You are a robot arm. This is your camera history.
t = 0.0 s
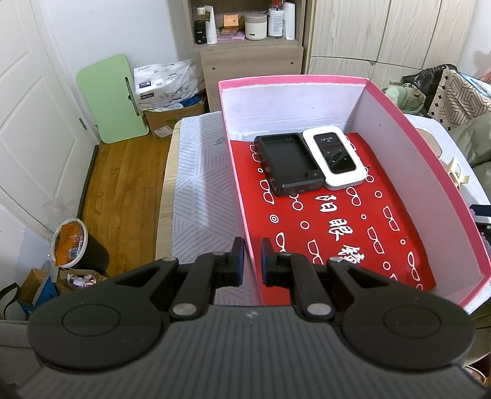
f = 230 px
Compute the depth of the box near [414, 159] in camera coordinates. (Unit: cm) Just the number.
22
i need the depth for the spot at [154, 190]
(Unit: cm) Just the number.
114
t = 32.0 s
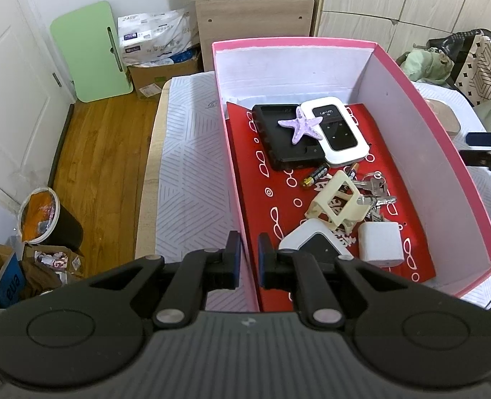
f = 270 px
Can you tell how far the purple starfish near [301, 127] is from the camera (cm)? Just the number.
30
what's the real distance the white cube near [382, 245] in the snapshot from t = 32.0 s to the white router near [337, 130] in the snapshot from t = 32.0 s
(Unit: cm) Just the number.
15
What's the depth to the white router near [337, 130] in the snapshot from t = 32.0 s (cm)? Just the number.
31
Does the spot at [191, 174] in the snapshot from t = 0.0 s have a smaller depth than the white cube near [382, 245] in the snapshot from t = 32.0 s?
No
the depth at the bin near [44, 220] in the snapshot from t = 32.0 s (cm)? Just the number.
78
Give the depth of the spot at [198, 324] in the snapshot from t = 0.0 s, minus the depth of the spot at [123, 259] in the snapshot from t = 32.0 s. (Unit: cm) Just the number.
-90
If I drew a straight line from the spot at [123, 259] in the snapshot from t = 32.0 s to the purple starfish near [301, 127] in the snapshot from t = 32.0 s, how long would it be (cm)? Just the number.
91
